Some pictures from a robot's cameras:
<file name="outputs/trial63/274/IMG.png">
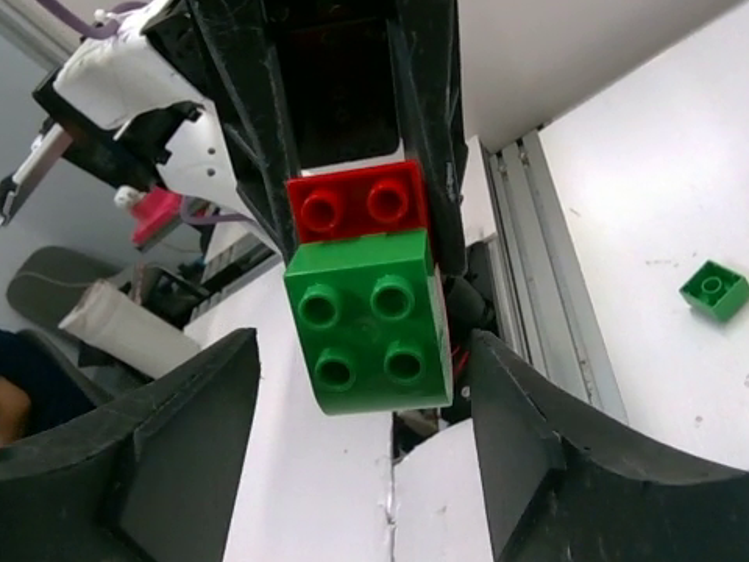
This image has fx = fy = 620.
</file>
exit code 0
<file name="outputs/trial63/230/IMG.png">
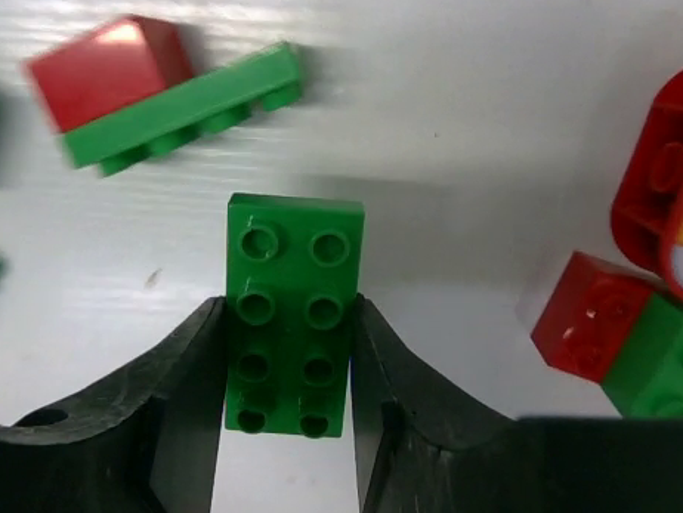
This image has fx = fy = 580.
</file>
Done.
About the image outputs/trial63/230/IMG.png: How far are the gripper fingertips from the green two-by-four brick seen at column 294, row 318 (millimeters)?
10 millimetres.

